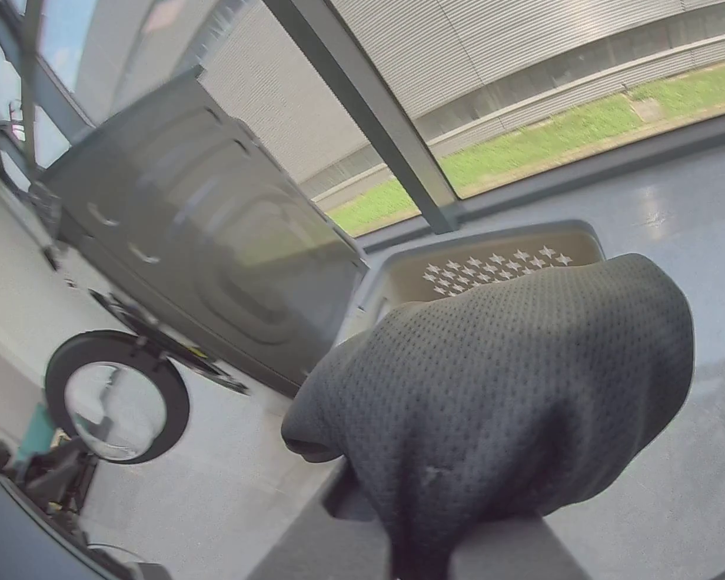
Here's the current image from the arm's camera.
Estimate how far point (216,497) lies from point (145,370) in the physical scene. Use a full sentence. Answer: The estimated distance from point (216,497) to point (145,370) is 57.4 centimetres.
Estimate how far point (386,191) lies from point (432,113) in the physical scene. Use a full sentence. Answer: The estimated distance from point (386,191) to point (432,113) is 35.7 centimetres.
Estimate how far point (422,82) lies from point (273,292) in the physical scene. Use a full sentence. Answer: The estimated distance from point (422,82) to point (273,292) is 69.3 centimetres.
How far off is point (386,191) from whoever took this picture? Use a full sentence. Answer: Point (386,191) lies at roughly 109.6 centimetres from the camera.
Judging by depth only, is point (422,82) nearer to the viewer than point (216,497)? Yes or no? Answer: yes
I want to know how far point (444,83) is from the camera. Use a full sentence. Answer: The z-distance from the camera to point (444,83) is 71.1 centimetres.
